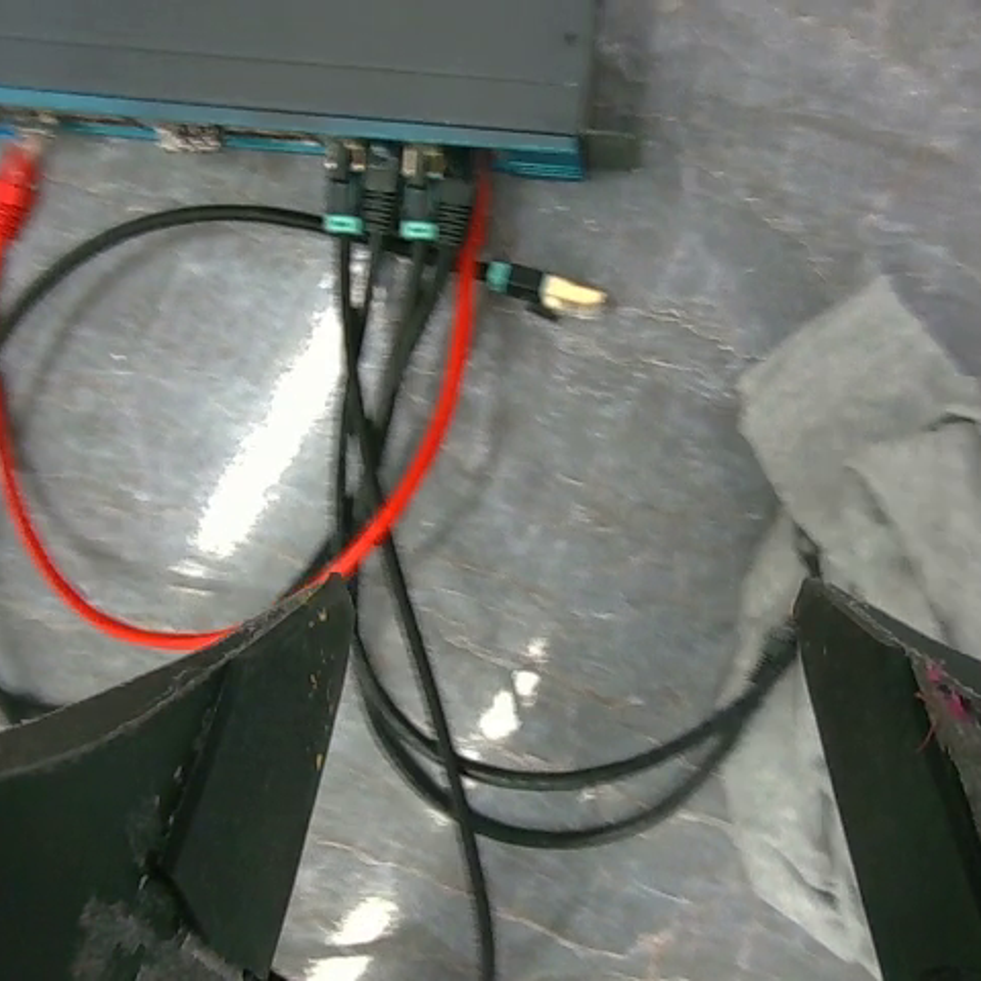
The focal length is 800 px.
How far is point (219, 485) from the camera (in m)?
0.33
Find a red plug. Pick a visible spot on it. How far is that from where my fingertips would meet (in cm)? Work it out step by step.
Where the fingertips would meet: at (572, 604), depth ≈ 14.9 cm
Red plug: at (11, 199), depth ≈ 30.8 cm
Ahead = object depth − fingertip depth = 30.8 − 14.9 = 15.9 cm
Right of the fingertips ≈ -22.1 cm
Down from the fingertips ≈ -13.5 cm
Distance = √(ahead² + right² + down²) = √(15.9² + (-22.1)² + (-13.5)²) = 30.4 cm
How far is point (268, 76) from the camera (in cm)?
26.4
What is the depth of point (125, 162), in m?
0.31
